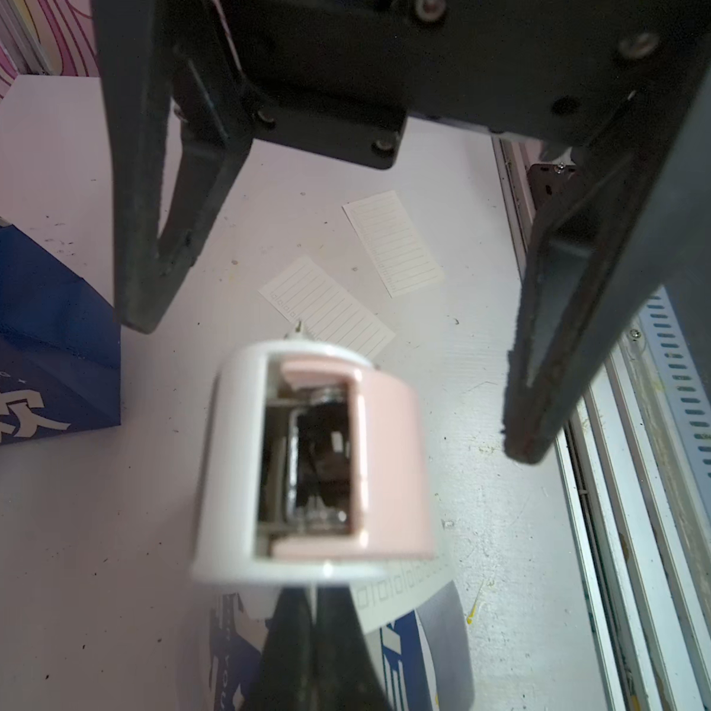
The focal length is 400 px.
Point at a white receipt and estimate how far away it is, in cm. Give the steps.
Location: (391, 240)
Endpoints: (370, 255), (417, 230)
Apparent size = √((417 - 370)² + (255 - 230)²) = 53 px
Real size ≈ 6.5 cm
Distance = focal length · real size / apparent size = 400 · 6.5 / 53 = 49.1 cm
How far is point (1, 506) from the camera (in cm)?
34.1
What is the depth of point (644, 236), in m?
0.072
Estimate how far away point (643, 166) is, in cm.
7.4
